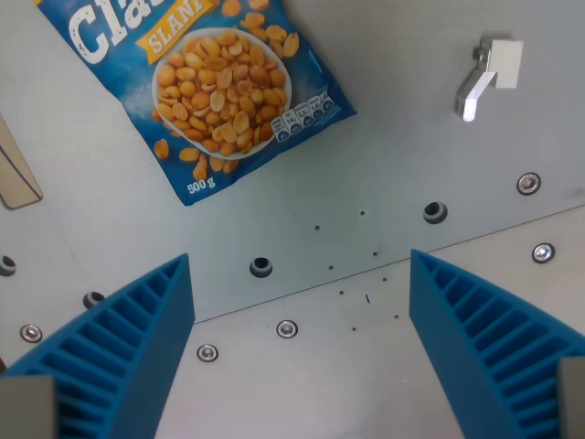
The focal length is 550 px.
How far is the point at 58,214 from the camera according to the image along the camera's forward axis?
0.408 meters

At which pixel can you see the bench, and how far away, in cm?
[411, 137], 39.1 cm

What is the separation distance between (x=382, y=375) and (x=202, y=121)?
0.883 feet

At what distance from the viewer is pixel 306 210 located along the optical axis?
0.413 meters

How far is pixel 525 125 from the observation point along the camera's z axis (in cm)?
39.0

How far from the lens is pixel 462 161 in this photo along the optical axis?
0.400 metres

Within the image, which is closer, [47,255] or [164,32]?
[164,32]

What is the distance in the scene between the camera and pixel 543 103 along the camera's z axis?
1.259 feet

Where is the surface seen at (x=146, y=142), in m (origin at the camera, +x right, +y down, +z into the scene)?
(-0.100, -0.056, 0.375)

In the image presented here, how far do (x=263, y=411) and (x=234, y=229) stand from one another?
0.595 feet

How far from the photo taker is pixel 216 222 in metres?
0.415

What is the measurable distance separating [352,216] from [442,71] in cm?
11.9

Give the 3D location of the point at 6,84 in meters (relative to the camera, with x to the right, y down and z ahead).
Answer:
(-0.190, -0.093, 0.367)

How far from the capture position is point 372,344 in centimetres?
46.7

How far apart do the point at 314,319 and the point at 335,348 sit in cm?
3.5

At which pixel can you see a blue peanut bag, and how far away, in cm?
[215, 87], 35.1 cm

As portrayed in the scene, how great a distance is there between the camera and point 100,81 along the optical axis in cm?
36.6

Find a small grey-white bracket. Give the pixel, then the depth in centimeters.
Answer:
(489, 73), 35.8 centimeters

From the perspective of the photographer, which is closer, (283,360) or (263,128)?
(263,128)

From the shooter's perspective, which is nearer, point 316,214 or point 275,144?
point 275,144
